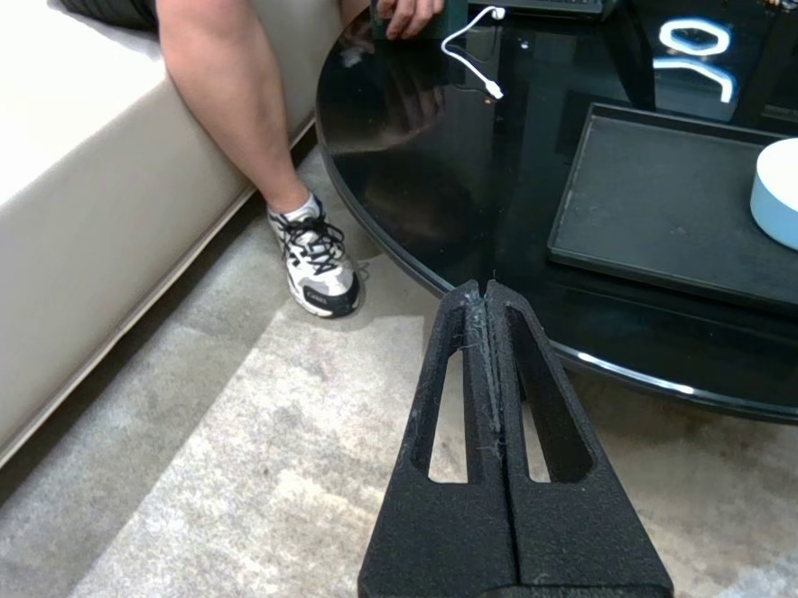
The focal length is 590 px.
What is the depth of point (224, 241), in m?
1.190
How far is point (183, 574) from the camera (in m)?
0.790
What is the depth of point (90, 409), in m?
0.957
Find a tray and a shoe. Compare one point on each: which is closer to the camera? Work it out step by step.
Tray: pixel (654, 226), depth ~ 53.3 cm
Shoe: pixel (320, 269), depth ~ 98.8 cm
Compare the depths: 53.3 < 98.8
Closer to the camera: tray
